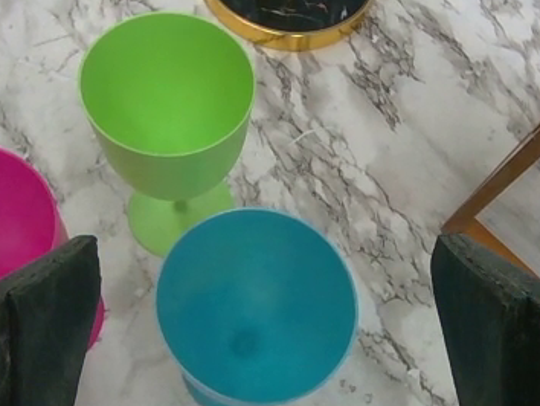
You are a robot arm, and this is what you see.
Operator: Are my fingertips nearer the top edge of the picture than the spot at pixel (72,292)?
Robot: Yes.
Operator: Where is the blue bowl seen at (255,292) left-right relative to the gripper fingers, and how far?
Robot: Should be 1.3 cm left.
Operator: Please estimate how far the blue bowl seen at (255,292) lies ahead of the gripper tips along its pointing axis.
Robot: About 7.3 cm along the axis.
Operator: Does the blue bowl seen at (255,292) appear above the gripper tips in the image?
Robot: No.
